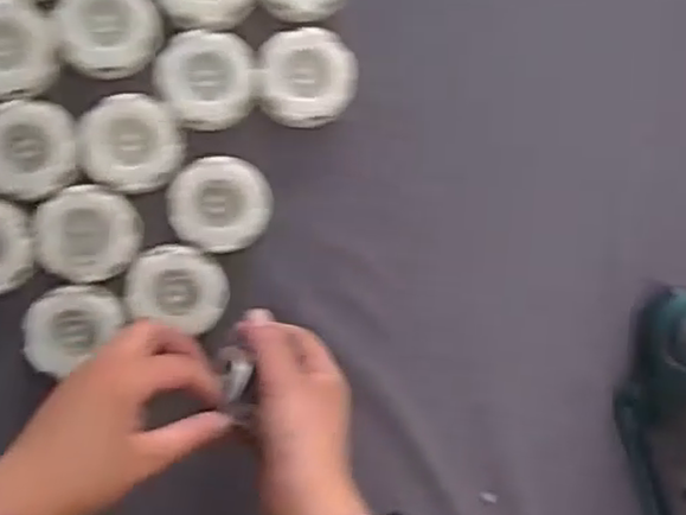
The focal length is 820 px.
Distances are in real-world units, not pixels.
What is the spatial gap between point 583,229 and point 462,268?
96 millimetres

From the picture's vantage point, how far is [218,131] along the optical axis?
1.889 ft

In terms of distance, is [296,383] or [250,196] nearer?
[296,383]

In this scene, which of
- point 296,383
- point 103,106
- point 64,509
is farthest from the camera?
point 103,106

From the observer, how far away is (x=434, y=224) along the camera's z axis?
1.956 feet

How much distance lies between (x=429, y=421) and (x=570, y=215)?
183 mm

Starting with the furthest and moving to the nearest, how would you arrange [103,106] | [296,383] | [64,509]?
[103,106] → [296,383] → [64,509]

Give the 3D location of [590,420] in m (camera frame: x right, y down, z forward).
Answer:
(0.187, 0.123, 0.626)

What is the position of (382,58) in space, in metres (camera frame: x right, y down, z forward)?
(0.028, -0.140, 0.584)

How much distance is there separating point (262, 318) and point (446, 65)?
9.19 inches

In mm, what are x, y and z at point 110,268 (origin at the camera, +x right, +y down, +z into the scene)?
(-158, 8, 557)

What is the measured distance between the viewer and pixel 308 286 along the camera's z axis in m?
0.599

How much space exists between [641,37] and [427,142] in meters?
0.176

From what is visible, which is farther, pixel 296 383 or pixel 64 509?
pixel 296 383

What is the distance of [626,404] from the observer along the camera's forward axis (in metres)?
0.615

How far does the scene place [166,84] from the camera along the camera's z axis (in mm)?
569

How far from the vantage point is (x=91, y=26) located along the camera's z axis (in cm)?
58.1

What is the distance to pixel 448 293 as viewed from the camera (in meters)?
0.600

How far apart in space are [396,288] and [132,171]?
0.674 feet

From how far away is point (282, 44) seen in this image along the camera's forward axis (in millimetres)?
580

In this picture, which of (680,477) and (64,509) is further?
(680,477)

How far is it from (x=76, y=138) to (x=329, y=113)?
0.583ft

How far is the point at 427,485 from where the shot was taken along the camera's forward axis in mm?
598
